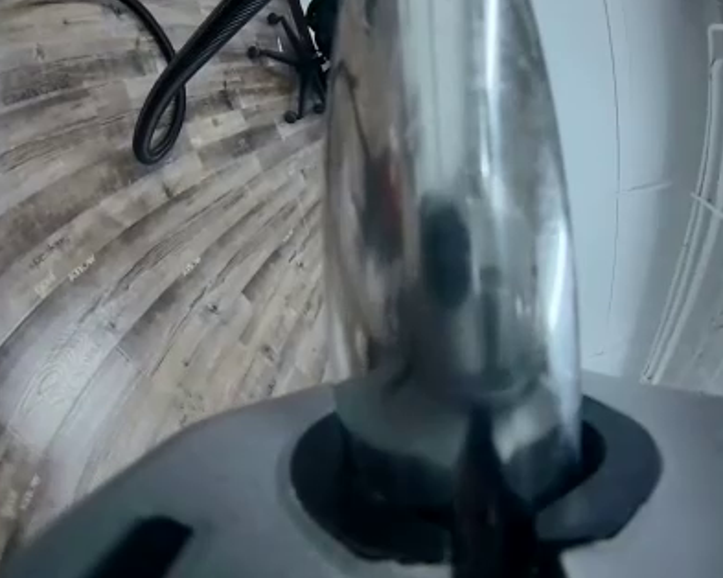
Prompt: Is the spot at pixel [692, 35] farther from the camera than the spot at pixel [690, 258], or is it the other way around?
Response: In this photo, of the spot at pixel [692, 35] and the spot at pixel [690, 258], the more distant one is the spot at pixel [690, 258].

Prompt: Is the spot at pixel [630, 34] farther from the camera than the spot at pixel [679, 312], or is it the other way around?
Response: In this photo, of the spot at pixel [630, 34] and the spot at pixel [679, 312], the more distant one is the spot at pixel [679, 312].

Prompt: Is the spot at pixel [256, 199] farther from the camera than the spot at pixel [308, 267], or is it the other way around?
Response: In this photo, of the spot at pixel [256, 199] and the spot at pixel [308, 267], the more distant one is the spot at pixel [308, 267].

